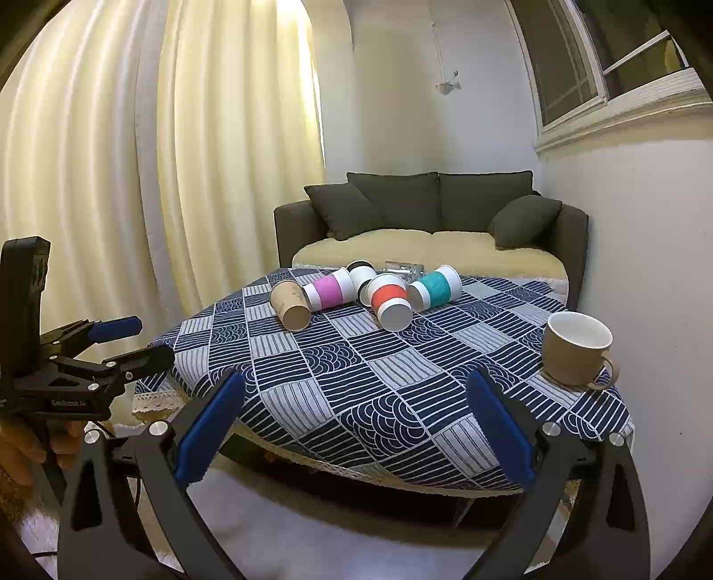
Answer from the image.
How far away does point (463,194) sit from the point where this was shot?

1.30m

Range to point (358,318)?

0.50m

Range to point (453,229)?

1.38m

